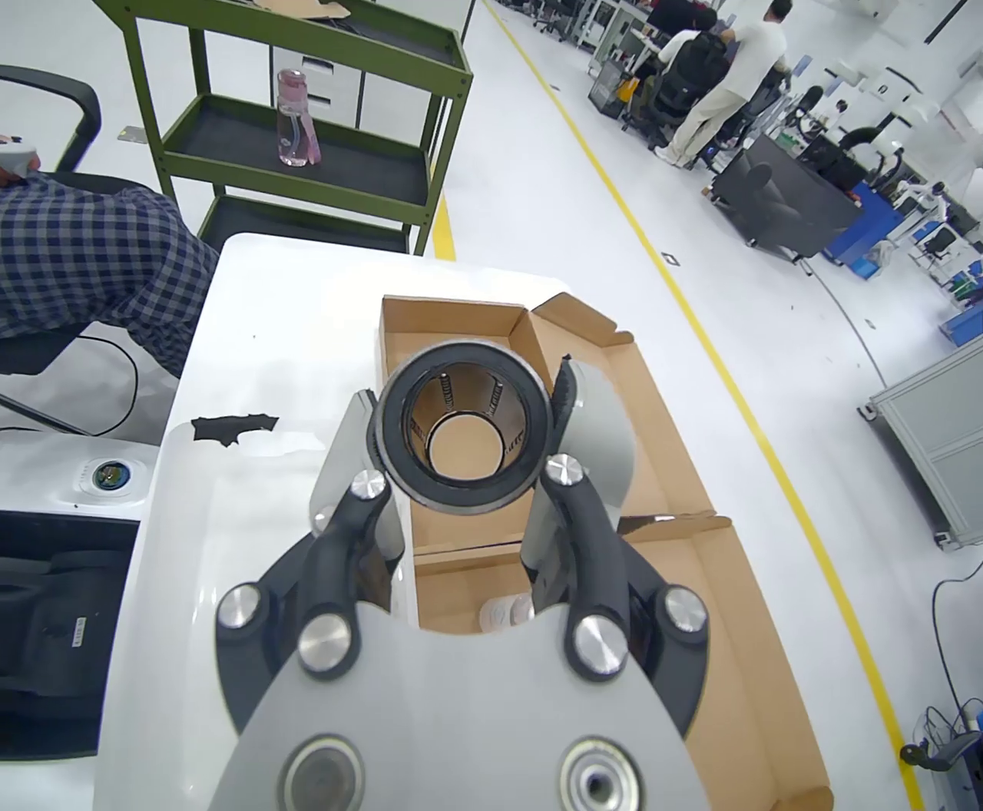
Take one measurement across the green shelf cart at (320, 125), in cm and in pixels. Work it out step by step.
True span ~ 66.1 cm
Edge pixels: (143, 120), (457, 129)
Span in pixels = sqrt((457 - 143)**2 + (129 - 120)**2) = 314 px
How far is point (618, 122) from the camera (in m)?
3.286
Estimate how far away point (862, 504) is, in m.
1.512
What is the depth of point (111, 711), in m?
0.257
